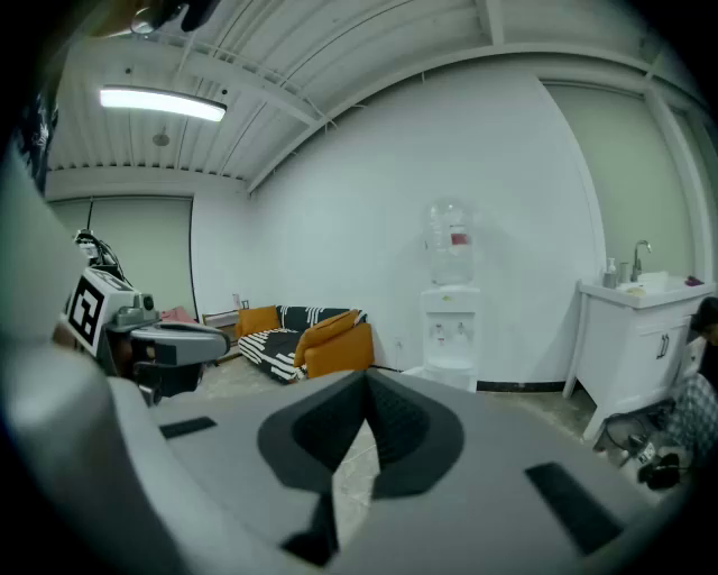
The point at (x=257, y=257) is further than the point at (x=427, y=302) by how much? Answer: 184 cm.
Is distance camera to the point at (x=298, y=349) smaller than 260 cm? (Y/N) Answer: Y.
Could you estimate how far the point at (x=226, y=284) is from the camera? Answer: 222 cm.
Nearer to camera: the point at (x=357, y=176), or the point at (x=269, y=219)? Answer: The point at (x=357, y=176).
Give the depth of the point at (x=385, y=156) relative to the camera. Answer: 124 cm.
